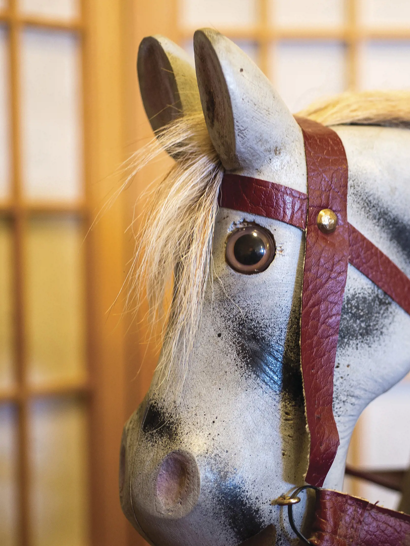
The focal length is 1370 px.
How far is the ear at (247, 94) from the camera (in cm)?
75.0
